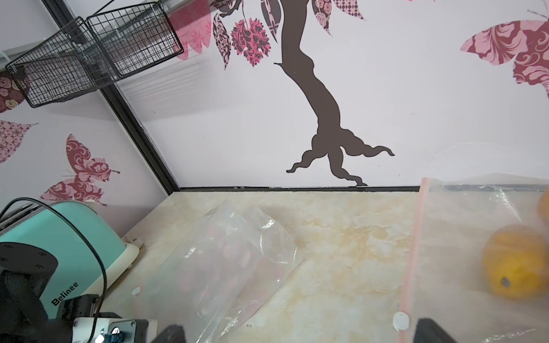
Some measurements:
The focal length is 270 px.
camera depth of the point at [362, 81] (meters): 0.473
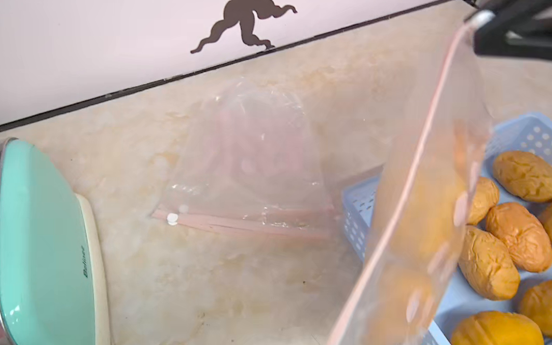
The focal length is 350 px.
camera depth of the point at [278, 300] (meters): 0.453
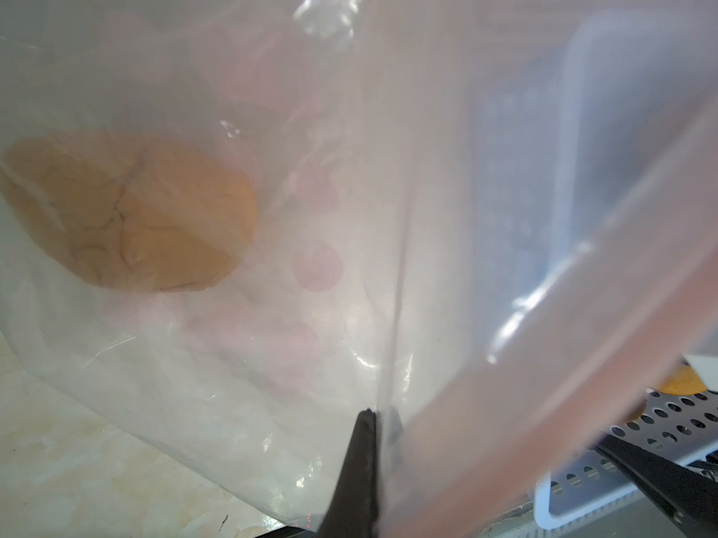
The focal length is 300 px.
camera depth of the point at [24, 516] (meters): 0.189
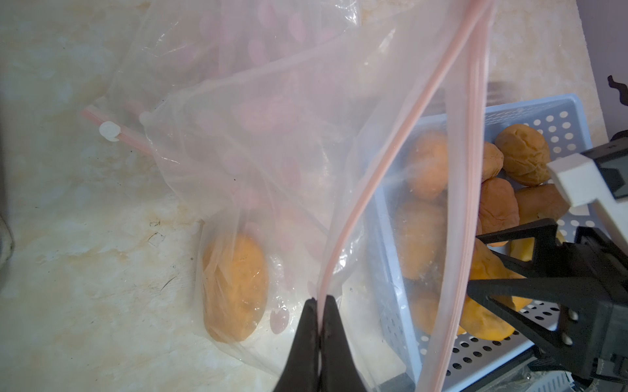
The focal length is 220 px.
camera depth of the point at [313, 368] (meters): 0.062
